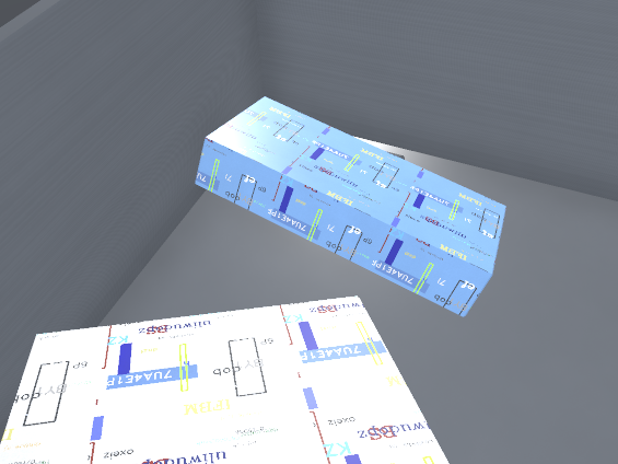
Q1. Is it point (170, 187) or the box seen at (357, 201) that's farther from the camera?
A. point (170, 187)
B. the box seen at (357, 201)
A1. A

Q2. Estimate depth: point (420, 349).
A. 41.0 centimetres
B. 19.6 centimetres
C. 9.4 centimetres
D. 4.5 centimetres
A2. A

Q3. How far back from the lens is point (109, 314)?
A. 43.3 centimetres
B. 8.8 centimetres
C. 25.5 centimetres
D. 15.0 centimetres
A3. A

